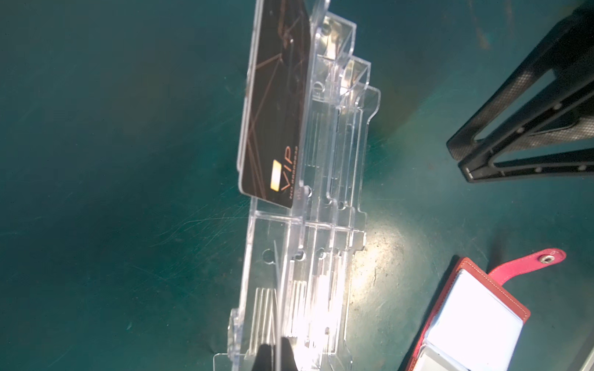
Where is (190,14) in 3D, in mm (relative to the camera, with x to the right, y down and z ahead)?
(-78, -115, 178)

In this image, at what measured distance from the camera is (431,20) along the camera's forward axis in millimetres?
250

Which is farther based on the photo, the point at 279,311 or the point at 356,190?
the point at 356,190

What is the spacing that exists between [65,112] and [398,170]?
0.255 m

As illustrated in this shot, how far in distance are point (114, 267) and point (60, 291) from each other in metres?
0.034

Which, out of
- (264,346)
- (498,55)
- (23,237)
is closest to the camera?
(264,346)

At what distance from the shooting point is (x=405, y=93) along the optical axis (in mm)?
237

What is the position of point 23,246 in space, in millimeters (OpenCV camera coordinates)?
(-172, 35, 135)

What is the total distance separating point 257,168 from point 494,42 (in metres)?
0.304

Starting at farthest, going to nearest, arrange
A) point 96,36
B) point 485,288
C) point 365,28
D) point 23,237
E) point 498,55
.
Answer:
point 498,55, point 485,288, point 365,28, point 96,36, point 23,237

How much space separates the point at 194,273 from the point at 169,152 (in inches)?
3.29

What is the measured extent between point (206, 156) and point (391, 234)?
16.8 centimetres

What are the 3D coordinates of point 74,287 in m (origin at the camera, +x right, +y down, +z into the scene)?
(-0.145, 0.062, 0.143)

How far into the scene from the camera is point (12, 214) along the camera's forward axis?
0.135 metres

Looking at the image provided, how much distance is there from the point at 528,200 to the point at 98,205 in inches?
15.50

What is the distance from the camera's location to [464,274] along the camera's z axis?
24.2 cm

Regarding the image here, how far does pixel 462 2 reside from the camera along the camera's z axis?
26.3 cm

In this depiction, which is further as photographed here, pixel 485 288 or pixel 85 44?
pixel 485 288

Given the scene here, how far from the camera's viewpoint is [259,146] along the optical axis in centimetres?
9.5

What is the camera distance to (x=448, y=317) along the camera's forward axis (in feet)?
0.763

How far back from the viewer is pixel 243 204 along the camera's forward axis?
0.183 m

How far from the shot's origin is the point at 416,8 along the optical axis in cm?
24.5
